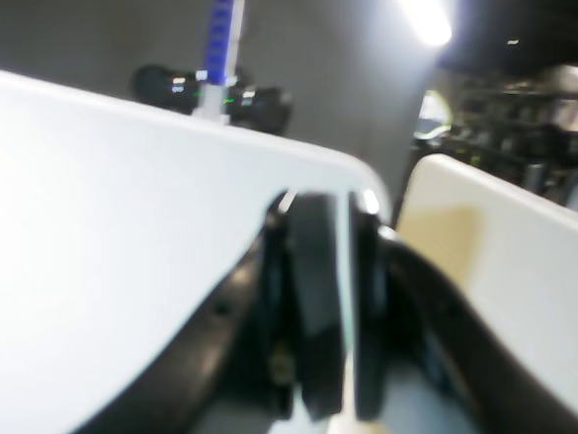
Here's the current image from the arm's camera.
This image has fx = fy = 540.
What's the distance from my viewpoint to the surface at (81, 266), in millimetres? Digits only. 568
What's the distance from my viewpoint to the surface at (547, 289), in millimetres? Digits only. 497
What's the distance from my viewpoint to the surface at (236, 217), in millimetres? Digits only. 555
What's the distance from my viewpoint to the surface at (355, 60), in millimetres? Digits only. 2061
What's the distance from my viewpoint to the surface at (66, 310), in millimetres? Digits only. 578
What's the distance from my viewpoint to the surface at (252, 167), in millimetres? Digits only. 544
